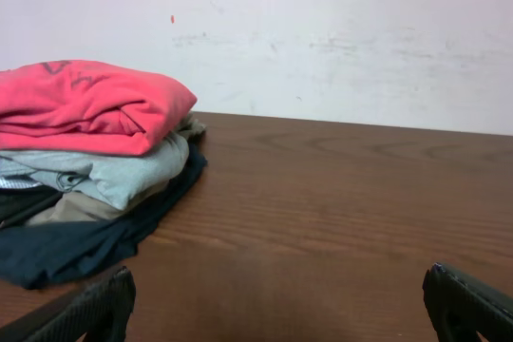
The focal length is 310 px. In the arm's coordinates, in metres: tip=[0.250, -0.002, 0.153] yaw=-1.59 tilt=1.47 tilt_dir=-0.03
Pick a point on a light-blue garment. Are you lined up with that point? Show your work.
Light-blue garment: pixel (108, 176)
Spot straight below the gripper: below the picture
Offset right in the picture ≈ -0.139 m
Offset up in the picture ≈ 0.156 m
Picture right, in the arm's axes = (cos(yaw), sin(yaw)) = (cos(-1.59), sin(-1.59)) = (-0.019, -1.000)
Picture up, in the arm's axes = (-sin(yaw), cos(yaw)) = (1.000, -0.019)
Move = offset right × picture right + offset up × picture up = -0.139 × (-0.019, -1.000) + 0.156 × (1.000, -0.019) = (0.159, 0.136) m
Goal = tip + move = (0.250, -0.002) + (0.159, 0.136) = (0.409, 0.134) m
Length of the move = √(0.159² + 0.136²) = 0.209 m
Lined up (within 0.02 m)? 0.209 ≥ 0.02, so no
